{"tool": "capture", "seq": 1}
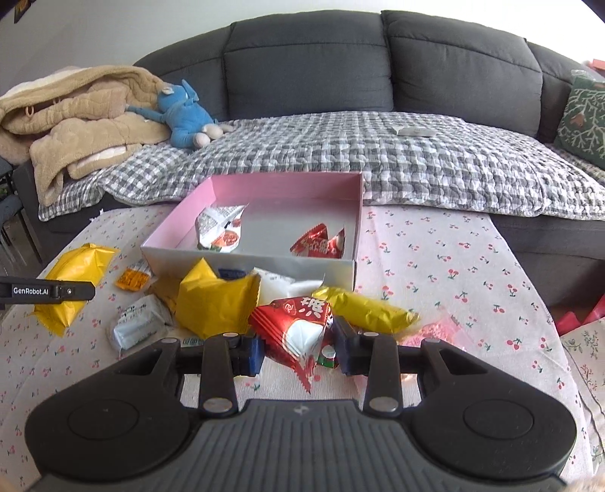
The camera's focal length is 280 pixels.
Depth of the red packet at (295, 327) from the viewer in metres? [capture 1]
about 0.118 meters
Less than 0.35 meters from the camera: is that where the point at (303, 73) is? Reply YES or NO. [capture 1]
NO
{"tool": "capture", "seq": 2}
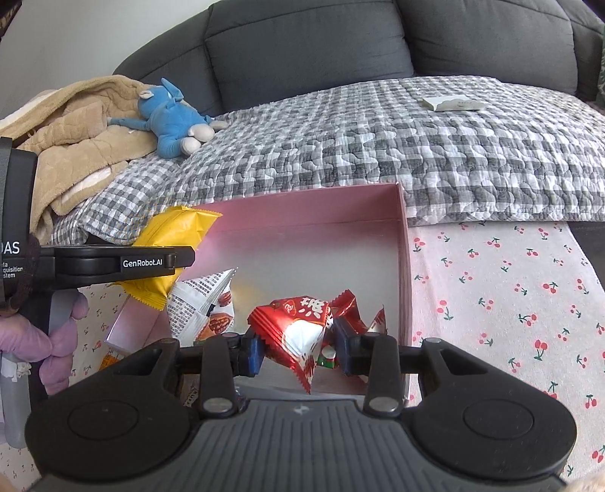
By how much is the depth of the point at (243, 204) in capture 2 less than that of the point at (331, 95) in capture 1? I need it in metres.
0.476 meters
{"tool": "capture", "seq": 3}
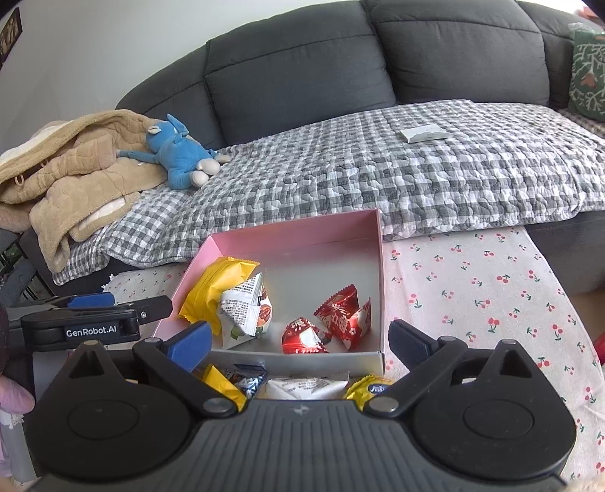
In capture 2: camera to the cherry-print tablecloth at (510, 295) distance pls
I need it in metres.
about 0.186 meters
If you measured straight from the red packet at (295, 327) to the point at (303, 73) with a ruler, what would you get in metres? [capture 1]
about 0.905 meters
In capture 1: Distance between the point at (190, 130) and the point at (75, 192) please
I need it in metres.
about 0.393 meters
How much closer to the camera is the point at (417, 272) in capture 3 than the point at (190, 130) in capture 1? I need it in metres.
0.411 meters
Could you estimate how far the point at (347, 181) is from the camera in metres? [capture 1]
about 0.400 meters
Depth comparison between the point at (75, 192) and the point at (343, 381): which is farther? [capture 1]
the point at (75, 192)
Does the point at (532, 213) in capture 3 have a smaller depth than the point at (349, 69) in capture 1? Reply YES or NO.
YES
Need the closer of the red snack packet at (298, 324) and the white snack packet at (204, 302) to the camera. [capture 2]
the red snack packet
